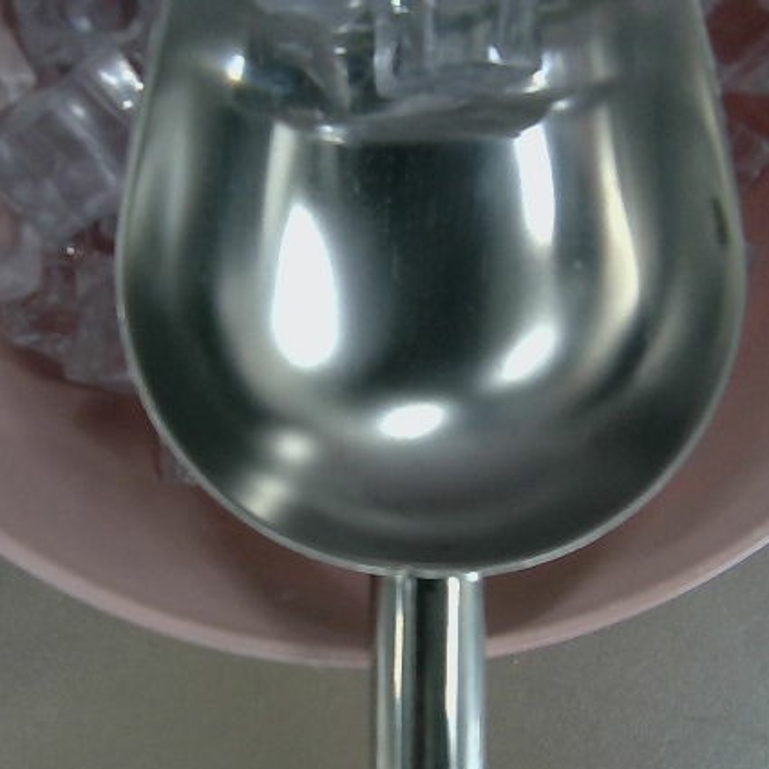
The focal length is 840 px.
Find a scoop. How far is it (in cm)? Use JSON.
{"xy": [429, 321], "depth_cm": 13.8}
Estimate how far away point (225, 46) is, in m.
0.137
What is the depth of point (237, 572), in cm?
15.4
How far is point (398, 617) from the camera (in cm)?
12.5
